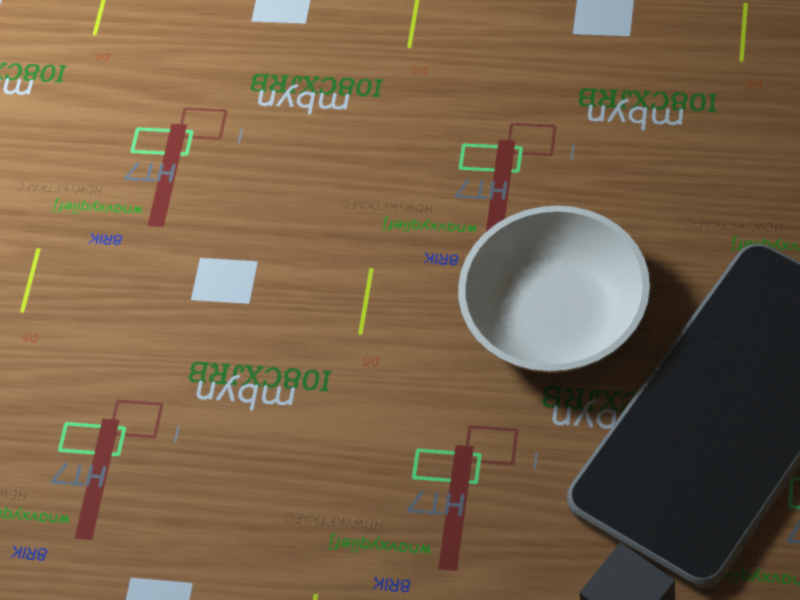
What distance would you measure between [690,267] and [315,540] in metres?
0.20

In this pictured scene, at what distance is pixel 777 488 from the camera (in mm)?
853

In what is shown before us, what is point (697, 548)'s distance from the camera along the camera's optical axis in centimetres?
84.3

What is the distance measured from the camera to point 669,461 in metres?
0.86

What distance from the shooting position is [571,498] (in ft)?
2.83

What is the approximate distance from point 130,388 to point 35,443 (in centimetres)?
4.8

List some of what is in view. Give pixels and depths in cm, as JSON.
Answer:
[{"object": "bowl", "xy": [554, 288], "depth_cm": 91.7}]

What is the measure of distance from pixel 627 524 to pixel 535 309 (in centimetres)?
11.1

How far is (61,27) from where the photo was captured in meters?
1.03

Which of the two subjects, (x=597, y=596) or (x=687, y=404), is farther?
(x=687, y=404)

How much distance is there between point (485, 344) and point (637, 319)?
65 millimetres

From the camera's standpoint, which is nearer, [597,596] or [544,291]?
[597,596]

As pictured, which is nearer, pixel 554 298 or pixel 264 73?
pixel 554 298

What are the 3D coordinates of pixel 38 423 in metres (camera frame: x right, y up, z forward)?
(-0.159, -0.054, 0.919)

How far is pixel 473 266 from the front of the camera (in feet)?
2.98

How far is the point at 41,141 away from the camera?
3.267 ft

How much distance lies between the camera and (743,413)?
87.1cm

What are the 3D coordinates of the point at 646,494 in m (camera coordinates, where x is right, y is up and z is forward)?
(0.101, -0.080, 0.858)
